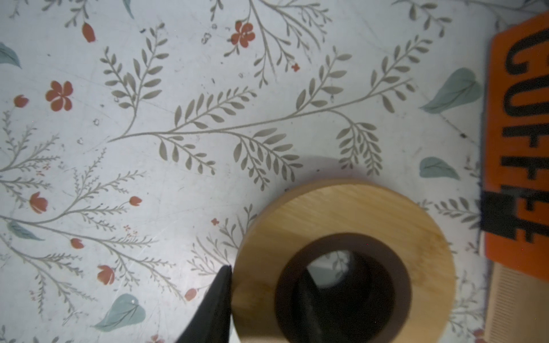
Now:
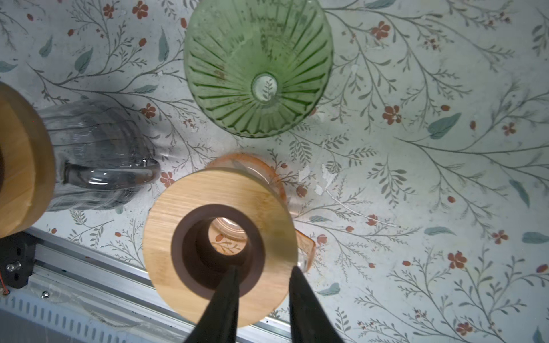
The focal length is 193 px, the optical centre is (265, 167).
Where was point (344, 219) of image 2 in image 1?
out of view
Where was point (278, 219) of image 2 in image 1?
moved
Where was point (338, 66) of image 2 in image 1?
out of view
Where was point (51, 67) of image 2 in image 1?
out of view
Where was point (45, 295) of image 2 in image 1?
out of view
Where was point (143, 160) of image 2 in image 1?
out of view
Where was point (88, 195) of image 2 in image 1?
out of view
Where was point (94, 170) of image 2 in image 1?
out of view
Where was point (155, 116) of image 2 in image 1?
out of view
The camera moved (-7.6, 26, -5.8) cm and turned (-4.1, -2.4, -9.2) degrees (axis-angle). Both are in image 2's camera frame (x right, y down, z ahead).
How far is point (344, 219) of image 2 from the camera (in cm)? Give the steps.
Match in image 1: out of view, so can't triangulate
Depth by eye ~ 21.1 cm
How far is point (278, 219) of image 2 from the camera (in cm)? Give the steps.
Match in image 1: it moved, so can't triangulate
Depth by eye ~ 11.5 cm
